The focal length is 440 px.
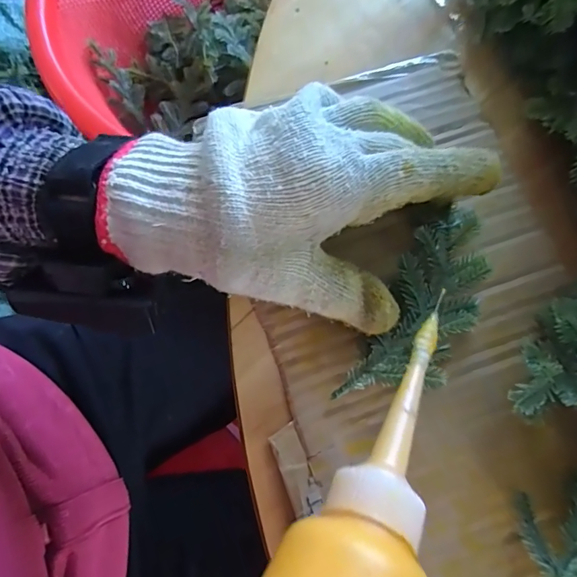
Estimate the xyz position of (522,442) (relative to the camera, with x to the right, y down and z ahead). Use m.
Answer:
(0.117, 0.077, 0.219)

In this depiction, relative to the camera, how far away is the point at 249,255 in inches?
7.66

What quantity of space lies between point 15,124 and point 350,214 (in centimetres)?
16.9

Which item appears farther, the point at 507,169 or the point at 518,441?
the point at 507,169

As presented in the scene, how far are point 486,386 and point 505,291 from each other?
0.054 metres

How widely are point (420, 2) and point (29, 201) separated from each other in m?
0.271

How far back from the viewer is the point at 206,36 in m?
0.486

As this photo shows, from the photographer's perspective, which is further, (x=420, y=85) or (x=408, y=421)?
(x=420, y=85)

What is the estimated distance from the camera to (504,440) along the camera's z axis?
0.219 m

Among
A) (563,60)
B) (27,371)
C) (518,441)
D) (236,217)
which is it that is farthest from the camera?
(27,371)

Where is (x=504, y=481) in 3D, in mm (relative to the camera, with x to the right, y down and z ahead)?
(105, 95, 214)

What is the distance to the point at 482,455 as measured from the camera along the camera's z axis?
8.54 inches

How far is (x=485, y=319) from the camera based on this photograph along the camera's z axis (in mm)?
237

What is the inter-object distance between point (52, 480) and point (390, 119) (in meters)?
0.311

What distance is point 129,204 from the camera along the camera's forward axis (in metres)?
0.191

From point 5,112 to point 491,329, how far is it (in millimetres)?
268

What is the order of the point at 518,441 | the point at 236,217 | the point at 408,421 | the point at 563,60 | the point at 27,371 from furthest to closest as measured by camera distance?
the point at 27,371
the point at 563,60
the point at 518,441
the point at 236,217
the point at 408,421

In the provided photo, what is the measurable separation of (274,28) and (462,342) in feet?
0.748

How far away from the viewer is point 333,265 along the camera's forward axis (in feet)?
0.688

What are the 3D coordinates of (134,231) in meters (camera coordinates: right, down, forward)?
(-0.069, -0.026, 0.195)

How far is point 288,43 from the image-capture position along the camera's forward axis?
0.922 feet

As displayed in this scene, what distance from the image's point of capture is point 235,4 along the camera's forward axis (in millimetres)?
535
